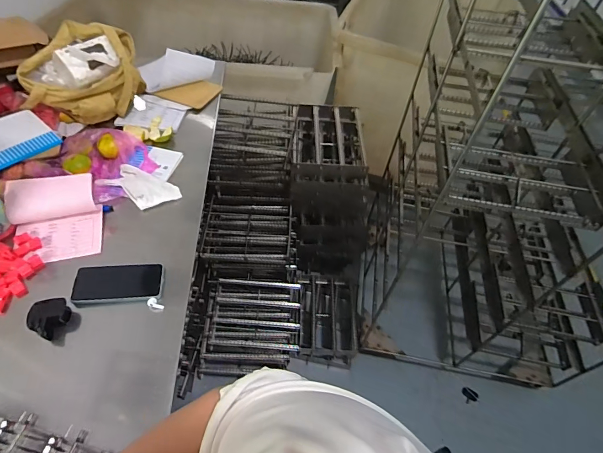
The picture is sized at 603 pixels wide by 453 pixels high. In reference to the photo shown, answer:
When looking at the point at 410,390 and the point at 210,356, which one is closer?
the point at 210,356

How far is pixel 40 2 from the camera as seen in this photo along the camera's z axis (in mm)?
1373

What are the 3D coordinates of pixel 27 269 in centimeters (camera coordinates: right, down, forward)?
(-53.1, 8.3, 67.1)

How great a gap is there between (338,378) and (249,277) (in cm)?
52.5

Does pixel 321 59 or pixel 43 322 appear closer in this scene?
pixel 43 322

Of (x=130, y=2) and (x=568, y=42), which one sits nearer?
(x=568, y=42)

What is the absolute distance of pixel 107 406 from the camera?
88.5 cm

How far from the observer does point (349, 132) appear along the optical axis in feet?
4.653

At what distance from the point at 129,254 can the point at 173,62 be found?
624mm

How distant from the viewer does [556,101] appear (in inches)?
39.37

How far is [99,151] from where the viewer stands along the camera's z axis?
866mm

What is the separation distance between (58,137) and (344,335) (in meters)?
1.191

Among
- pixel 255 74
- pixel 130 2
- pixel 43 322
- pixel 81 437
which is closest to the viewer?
pixel 81 437

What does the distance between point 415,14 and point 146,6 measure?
1.596 meters

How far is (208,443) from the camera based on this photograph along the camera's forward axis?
1.097 ft

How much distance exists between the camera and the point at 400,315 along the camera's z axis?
1.460m

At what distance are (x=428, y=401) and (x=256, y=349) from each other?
71.7 cm

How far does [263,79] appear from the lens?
137.9 centimetres

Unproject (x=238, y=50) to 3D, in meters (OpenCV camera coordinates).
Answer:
(-0.330, -0.910, 1.848)

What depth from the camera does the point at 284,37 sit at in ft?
5.882

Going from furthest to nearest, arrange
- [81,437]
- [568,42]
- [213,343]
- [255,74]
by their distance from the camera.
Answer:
[255,74]
[213,343]
[568,42]
[81,437]

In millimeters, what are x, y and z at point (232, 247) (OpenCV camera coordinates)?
(-250, 76, 1284)
